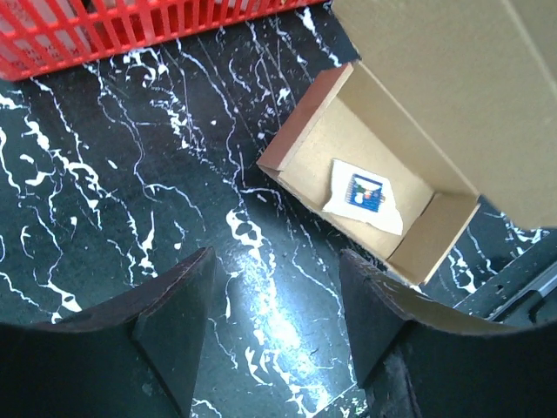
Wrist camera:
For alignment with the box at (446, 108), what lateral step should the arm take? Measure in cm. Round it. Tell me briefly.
Roughly 12 centimeters right for the box at (446, 108).
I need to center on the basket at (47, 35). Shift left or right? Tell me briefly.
Easy: left.
